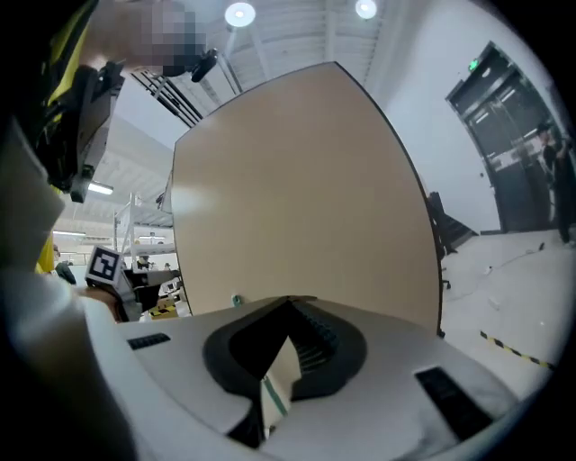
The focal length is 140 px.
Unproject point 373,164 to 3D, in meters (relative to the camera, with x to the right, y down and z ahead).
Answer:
(0.227, -0.172, 0.310)

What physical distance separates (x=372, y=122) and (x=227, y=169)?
488 millimetres

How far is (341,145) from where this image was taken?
33.2 centimetres

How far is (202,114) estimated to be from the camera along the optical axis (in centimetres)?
207.5

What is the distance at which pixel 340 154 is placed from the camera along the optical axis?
0.333 metres

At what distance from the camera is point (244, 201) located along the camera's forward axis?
15.69 inches

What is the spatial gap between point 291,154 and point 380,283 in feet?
1.406

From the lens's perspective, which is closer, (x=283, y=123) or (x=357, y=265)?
(x=357, y=265)

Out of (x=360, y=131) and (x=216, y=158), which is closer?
(x=360, y=131)

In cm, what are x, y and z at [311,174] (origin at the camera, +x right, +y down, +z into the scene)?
(6.2, -14.7, 35.1)

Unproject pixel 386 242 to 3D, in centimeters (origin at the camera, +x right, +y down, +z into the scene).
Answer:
(24.5, 3.5, 29.8)

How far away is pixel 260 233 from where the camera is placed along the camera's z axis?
0.381 m

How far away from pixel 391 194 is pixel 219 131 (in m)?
0.642

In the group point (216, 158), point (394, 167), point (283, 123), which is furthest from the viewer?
point (216, 158)

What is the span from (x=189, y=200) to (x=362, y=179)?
1.987ft

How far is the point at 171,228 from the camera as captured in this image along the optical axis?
187.3 cm

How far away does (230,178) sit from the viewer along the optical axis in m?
0.416

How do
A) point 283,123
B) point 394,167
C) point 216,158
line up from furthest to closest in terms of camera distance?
point 216,158, point 283,123, point 394,167

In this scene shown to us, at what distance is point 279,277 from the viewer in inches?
14.26

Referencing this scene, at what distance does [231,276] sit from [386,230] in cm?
46.3

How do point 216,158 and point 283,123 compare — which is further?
point 216,158

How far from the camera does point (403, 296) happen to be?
0.277 m

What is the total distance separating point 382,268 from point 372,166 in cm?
26.9
